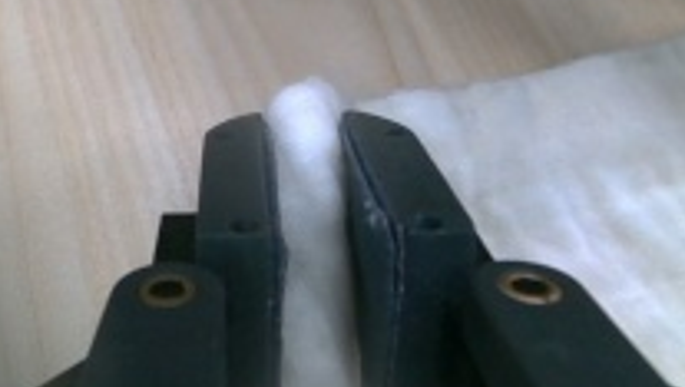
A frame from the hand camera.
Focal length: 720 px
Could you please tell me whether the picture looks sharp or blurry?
Somewhat blurry and soft

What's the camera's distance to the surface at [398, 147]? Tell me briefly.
The scene depth at the surface at [398, 147] is 9.1cm.

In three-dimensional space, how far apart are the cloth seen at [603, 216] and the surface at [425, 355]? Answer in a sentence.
Measured in 3D, the distance from the cloth seen at [603, 216] to the surface at [425, 355] is 5.2cm.

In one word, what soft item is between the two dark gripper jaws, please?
Cloth

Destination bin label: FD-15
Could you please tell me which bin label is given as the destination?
FD-15

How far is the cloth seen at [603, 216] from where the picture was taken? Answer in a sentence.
In this image, the depth of the cloth seen at [603, 216] is roughly 11.7cm.

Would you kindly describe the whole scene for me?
Two dark gripper jaws reach in from the bottom of the view, with a fold of white cloth between them. More of the white cloth spreads out to the right. The surface beneath is light-coloured with a wood grain.

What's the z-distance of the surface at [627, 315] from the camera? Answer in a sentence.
In this image, the depth of the surface at [627, 315] is roughly 11.2cm.

